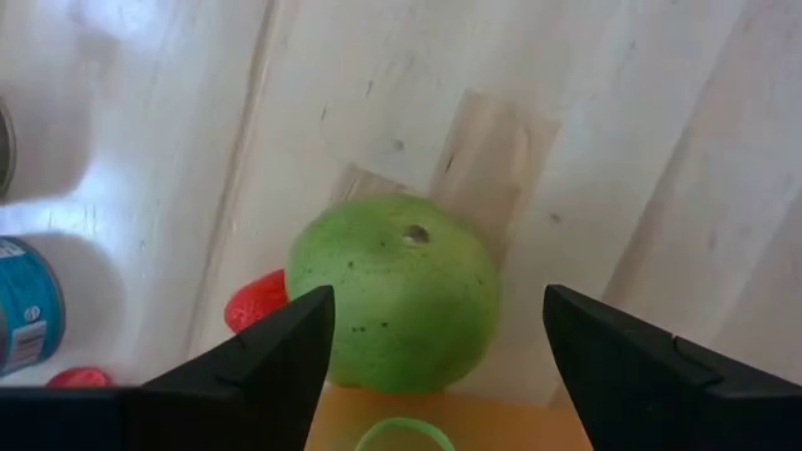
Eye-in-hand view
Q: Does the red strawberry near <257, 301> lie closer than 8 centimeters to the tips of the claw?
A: no
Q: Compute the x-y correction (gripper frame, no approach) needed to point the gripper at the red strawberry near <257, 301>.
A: left by 7.6 centimeters and down by 3.7 centimeters
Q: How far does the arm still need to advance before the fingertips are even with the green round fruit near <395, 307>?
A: approx. 1.0 centimeters
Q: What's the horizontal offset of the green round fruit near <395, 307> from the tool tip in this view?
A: left by 1.3 centimeters
